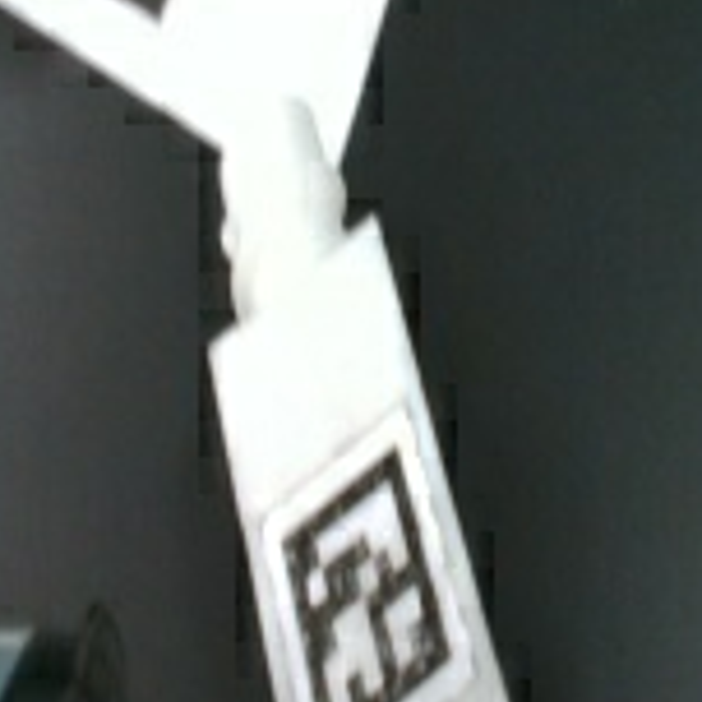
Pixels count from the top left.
I want to know how far point x=339, y=302 is from point x=431, y=62.
A: 2.2 inches B: 0.7 inches C: 1.2 inches
Answer: A
Distance of point x=404, y=648 from the lens?
A: 4.1 inches B: 5.8 inches
Answer: A
From the camera, how far is point x=431, y=62?
A: 6.3 inches B: 9.1 inches
Answer: A
Work out which of point x=339, y=302 and point x=20, y=491 is closer to the camera.
A: point x=20, y=491 B: point x=339, y=302
Answer: B
Say how far point x=205, y=570 is from point x=205, y=145.
A: 2.1 inches B: 4.5 inches
Answer: A
Can you tell how far point x=205, y=145 is from the camera?
A: 4.6 inches B: 6.5 inches C: 12.7 inches D: 9.1 inches
Answer: B
Next, the distance between point x=542, y=473 and point x=404, y=648.
A: 1.7 inches B: 4.4 inches C: 1.1 inches D: 2.8 inches
Answer: A
Give me the depth of point x=542, y=473.
A: 10.0 inches B: 1.5 inches C: 2.9 inches D: 5.3 inches
Answer: D
